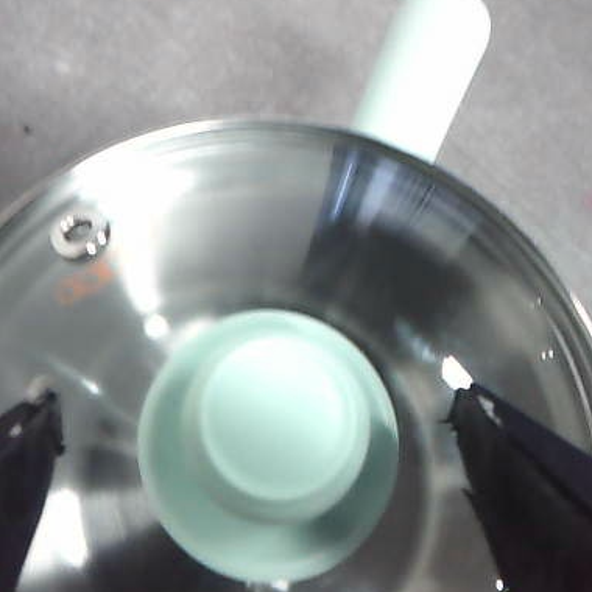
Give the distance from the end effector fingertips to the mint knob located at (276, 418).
11 millimetres
